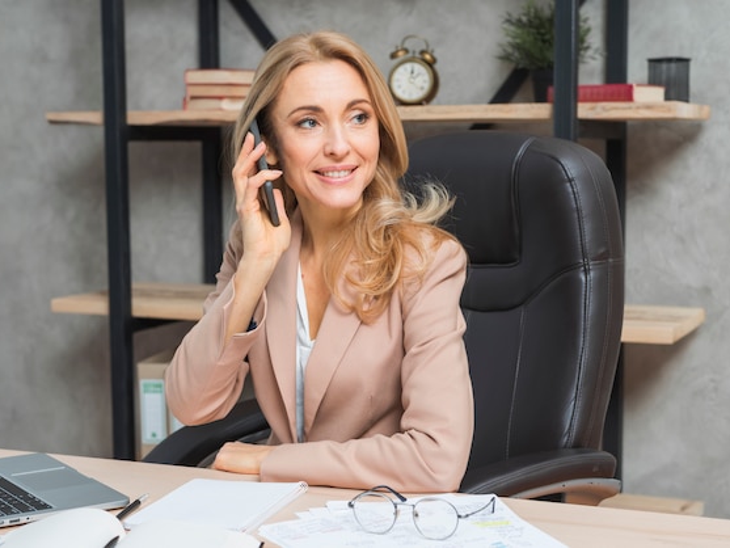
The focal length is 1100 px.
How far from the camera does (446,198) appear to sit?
70.9 inches

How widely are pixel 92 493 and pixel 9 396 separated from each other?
256 centimetres

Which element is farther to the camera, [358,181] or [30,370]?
[30,370]

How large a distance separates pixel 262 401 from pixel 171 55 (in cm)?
181

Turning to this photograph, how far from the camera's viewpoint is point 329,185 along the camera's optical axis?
5.41ft

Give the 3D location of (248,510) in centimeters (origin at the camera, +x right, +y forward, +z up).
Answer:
(-13, 124, -27)

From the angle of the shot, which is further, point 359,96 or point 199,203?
point 199,203

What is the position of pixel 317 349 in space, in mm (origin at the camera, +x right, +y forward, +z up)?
(-70, 1622, -111)

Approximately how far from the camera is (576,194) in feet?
5.60

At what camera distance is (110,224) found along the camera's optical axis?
2839 mm

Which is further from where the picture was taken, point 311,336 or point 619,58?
point 619,58

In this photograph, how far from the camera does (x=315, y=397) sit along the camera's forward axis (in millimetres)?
1635

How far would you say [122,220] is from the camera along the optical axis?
2.83 m

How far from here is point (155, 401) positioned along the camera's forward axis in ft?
9.62

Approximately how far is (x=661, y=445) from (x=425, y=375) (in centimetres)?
157

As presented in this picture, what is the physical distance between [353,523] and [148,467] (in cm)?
37

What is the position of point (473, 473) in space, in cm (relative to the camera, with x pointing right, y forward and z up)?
(15, 149, -27)

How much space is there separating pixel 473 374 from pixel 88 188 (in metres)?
1.98

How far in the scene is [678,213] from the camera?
9.16ft

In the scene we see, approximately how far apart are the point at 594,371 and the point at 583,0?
4.63ft

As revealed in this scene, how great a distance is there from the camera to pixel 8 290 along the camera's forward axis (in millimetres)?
3626

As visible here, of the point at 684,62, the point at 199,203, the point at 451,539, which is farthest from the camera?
the point at 199,203

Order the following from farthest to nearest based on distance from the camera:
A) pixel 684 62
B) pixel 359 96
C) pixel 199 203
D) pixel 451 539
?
pixel 199 203 > pixel 684 62 > pixel 359 96 > pixel 451 539
